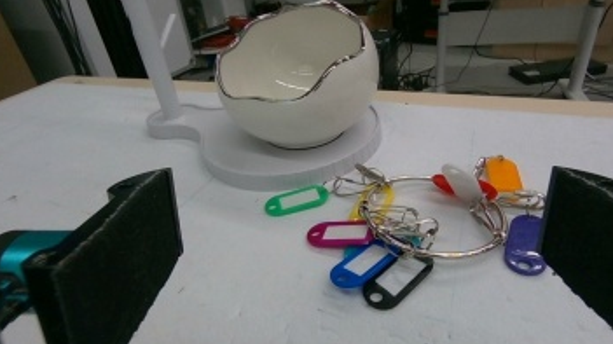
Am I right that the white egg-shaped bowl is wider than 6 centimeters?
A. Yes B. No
A
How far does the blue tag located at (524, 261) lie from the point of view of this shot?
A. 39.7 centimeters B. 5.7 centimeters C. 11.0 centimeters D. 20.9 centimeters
D
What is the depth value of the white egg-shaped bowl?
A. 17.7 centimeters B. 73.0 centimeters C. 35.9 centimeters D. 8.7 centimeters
C
